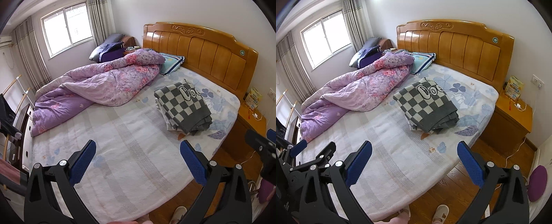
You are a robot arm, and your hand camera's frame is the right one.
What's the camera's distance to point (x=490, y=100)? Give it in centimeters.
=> 70.4 centimeters.
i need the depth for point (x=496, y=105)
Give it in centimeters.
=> 69.9 centimeters.
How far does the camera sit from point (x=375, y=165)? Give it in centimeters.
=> 50.9 centimeters.
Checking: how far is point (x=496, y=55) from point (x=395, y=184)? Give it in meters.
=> 1.140 meters.
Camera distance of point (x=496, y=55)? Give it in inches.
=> 23.4 inches.
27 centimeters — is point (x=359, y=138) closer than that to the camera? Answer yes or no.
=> No.
